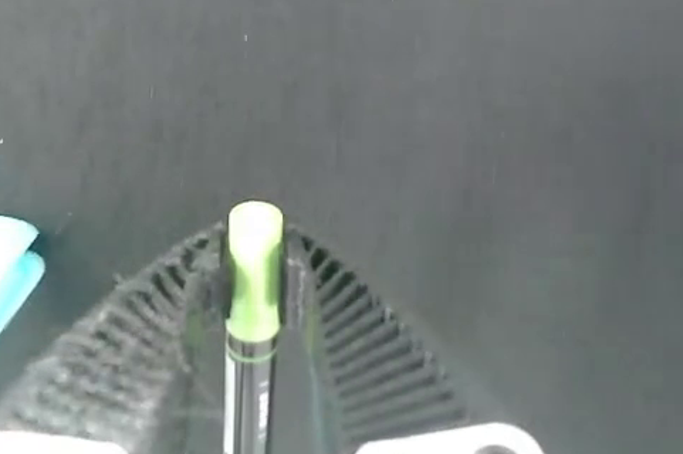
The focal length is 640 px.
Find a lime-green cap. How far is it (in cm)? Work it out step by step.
Position in the image: (254, 243)
Endpoints: (254, 202), (254, 344)
Apparent size = 344 - 202 = 142 px
Real size ~ 2.9 cm
Depth = focal length * real size / apparent size = 640 * 2.9 / 142 = 13.1 cm
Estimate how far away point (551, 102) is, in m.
0.284
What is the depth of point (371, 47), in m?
0.288
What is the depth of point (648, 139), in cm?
28.2
